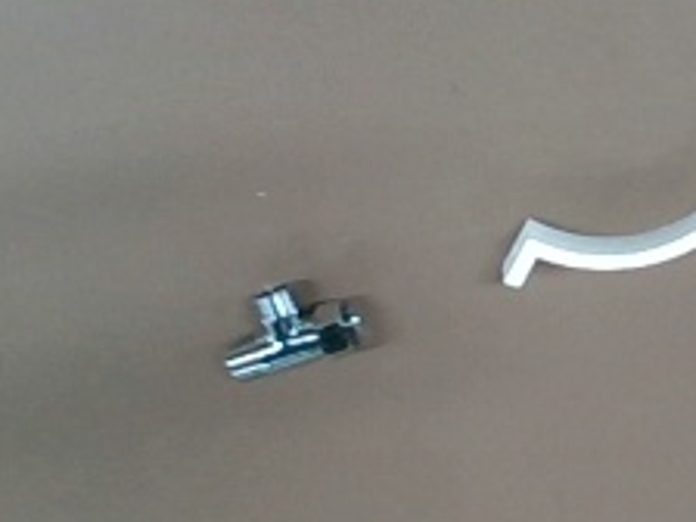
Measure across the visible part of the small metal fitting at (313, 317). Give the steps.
Real size ~ 5.7 cm
Endpoints: (241, 339), (357, 305)
Apparent size = sqrt((357 - 241)**2 + (339 - 305)**2) = 121 px
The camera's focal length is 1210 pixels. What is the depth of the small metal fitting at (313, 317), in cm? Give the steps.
Depth = focal length * real size / apparent size = 1210 * 5.7 / 121 = 57.0 cm
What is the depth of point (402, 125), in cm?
53.9
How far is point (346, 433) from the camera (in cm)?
56.4
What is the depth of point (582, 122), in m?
0.539
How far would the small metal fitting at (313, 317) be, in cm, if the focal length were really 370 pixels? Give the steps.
Depth = focal length * real size / apparent size = 370 * 5.7 / 121 = 17.4 cm
